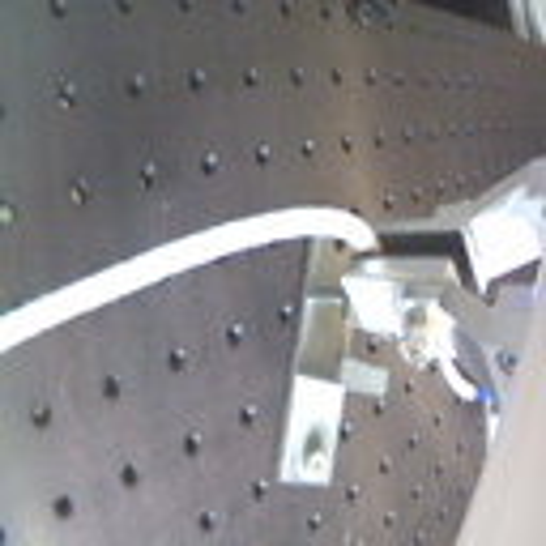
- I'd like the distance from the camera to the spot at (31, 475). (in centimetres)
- around 12.5 centimetres
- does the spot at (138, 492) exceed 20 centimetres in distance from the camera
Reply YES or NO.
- NO
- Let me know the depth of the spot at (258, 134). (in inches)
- around 7.0 inches
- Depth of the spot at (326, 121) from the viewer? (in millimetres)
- around 201 millimetres
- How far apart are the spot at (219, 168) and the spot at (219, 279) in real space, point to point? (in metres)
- around 0.032 metres
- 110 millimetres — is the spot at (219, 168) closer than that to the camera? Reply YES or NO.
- NO
